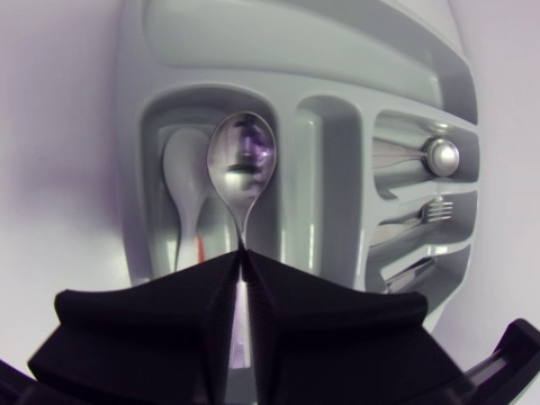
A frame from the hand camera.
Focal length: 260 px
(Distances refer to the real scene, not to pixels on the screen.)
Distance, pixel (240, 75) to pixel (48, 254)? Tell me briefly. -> Going straight from pixel (240, 75) to pixel (48, 254) covers 13.2 cm.
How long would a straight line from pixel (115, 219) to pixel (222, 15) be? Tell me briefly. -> Pixel (115, 219) and pixel (222, 15) sit about 13.2 cm from each other.
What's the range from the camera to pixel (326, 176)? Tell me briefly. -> Judging by eye, pixel (326, 176) is 15.1 cm from the camera.
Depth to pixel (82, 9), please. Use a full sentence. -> From where the picture was taken, pixel (82, 9) is about 8.0 cm away.
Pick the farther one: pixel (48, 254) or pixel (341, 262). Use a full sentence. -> From the camera's viewpoint, the farther of pixel (48, 254) and pixel (341, 262) is pixel (341, 262).
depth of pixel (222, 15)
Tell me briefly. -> Looking through the camera, pixel (222, 15) is about 12.0 cm away.
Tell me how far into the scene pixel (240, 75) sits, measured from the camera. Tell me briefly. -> In camera coordinates, pixel (240, 75) has a depth of 9.5 cm.
